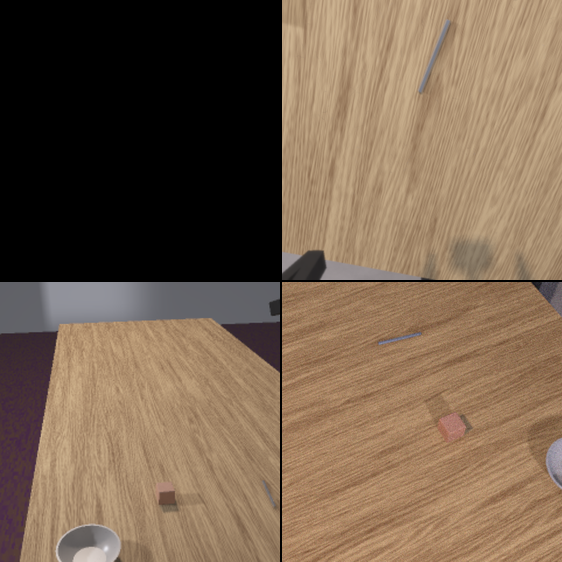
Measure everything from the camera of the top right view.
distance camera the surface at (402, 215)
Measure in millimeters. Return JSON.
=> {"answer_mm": 405}
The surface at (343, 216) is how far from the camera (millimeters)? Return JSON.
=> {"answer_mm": 411}
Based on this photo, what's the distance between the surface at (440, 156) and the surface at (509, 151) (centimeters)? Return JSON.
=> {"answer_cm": 8.3}
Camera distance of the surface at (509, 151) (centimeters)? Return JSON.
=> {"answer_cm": 35.9}
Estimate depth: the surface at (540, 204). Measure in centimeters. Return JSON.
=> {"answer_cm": 38.5}
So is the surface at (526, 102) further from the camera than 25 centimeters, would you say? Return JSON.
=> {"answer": true}
